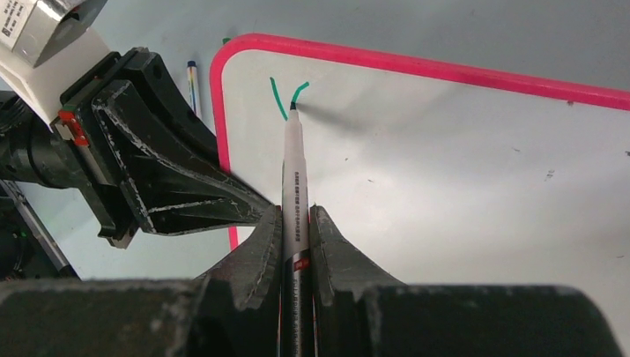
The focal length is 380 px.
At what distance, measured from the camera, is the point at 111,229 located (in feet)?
0.715

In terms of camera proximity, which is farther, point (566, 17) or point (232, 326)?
point (566, 17)

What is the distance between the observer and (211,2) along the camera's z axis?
418 millimetres

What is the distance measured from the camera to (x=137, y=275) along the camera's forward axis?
15.53 inches

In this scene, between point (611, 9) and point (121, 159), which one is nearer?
point (121, 159)

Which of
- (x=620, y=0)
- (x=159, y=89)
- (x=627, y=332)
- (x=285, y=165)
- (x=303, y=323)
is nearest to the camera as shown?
(x=303, y=323)

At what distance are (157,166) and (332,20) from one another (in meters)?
0.277

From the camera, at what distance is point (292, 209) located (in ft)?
0.439

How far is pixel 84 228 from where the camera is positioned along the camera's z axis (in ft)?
1.325

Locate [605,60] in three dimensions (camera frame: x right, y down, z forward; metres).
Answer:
(0.282, -0.115, 0.374)

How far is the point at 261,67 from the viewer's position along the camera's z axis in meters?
0.172

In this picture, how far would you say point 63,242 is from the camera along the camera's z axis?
1.328 feet

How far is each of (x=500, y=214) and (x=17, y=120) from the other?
268 millimetres

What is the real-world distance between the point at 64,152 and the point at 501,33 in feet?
1.304

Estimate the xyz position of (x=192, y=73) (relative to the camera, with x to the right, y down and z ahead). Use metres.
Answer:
(-0.134, -0.114, 0.404)

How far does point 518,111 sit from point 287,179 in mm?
101

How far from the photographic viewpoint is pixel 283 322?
3.94 inches

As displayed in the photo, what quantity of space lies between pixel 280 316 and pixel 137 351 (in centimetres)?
7.5

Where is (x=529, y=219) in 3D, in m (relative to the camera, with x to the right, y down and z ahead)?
(0.110, 0.021, 0.199)

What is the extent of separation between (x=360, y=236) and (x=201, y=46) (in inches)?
11.68

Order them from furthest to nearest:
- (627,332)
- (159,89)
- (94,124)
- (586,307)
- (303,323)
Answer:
(627,332), (159,89), (94,124), (303,323), (586,307)

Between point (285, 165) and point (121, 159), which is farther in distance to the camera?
point (121, 159)

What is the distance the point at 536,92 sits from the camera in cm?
15.3
